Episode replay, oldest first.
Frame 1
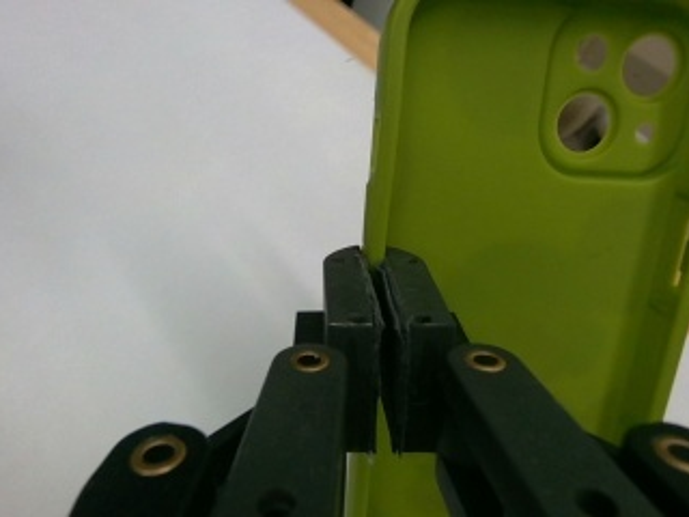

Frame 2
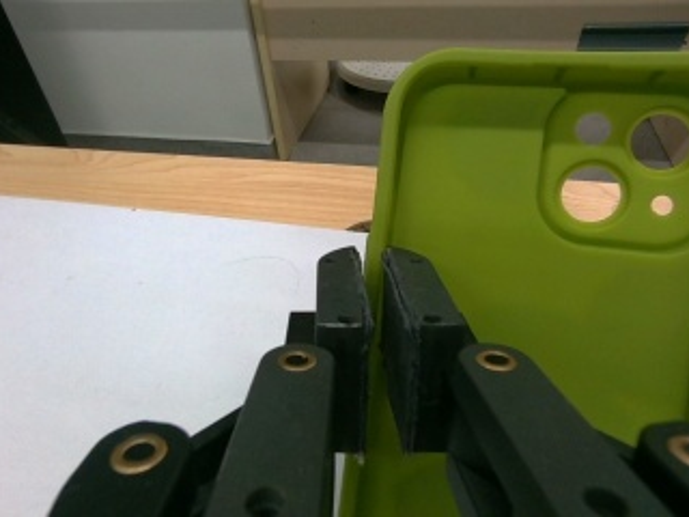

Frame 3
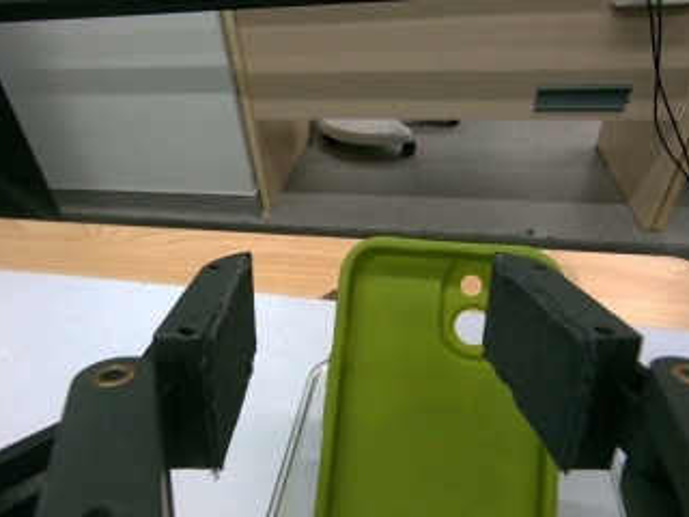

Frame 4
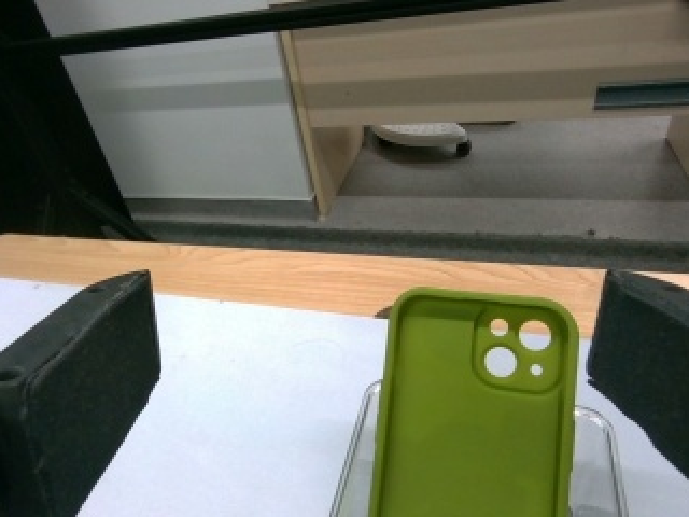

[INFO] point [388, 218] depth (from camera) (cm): 158.0
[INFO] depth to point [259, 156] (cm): 153.7
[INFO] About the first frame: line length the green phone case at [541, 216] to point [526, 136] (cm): 1.9
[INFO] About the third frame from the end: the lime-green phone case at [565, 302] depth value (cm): 11.1
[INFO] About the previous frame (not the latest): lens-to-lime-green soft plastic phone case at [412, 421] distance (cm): 16.3
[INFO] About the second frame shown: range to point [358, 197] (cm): 31.4
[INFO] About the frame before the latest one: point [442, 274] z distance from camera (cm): 17.2
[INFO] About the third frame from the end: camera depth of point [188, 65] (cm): 133.5
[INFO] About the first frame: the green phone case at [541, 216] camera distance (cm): 11.1
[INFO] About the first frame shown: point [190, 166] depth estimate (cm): 25.5
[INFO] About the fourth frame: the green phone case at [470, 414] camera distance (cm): 20.0
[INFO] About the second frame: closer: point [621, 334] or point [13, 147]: point [621, 334]
